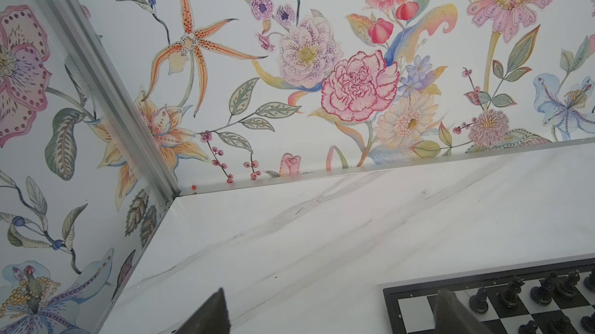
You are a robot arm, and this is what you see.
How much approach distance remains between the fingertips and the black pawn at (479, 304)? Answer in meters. About 0.135 meters
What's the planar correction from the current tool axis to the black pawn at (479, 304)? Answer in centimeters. Right 17.3 centimeters, then down 18.8 centimeters
